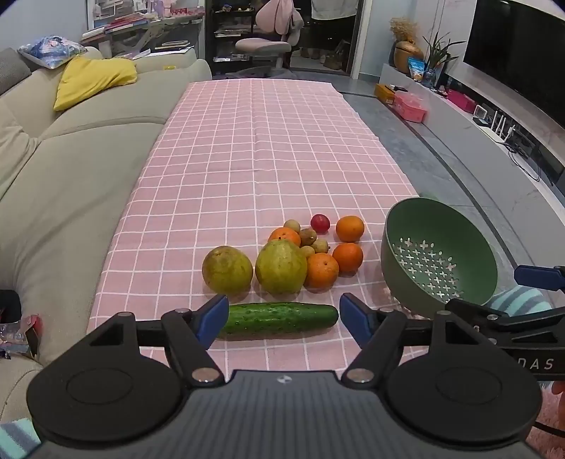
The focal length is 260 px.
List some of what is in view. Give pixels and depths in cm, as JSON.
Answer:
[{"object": "green colander", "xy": [438, 258], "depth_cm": 40.0}, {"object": "pink checked tablecloth", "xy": [254, 148], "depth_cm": 57.9}, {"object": "red fruit", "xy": [320, 223], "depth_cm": 41.2}, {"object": "cucumber", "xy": [281, 318], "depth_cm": 28.3}, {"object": "TV bench", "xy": [471, 130], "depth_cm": 138.4}, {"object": "beige sofa", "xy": [71, 148], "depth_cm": 56.9}]

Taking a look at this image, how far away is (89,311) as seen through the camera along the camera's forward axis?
0.30 m

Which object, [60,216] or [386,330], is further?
[60,216]

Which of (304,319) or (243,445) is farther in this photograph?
(304,319)

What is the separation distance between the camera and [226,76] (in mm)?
2220

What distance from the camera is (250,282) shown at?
1.149 feet

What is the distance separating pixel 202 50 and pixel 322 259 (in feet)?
9.55

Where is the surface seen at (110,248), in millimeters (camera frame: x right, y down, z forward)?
(-288, 24, 367)

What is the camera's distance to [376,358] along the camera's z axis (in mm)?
66

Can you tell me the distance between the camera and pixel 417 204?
1.250 ft

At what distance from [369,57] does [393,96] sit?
0.94 metres

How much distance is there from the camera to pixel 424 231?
406 millimetres

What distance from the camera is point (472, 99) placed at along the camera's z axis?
156.1cm

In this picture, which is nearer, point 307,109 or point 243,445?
point 243,445

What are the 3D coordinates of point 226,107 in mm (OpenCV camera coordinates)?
(-181, -403, 750)

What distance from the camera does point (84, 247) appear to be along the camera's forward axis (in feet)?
1.21

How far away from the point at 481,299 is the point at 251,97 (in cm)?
87.0

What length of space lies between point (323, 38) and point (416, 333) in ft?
14.02
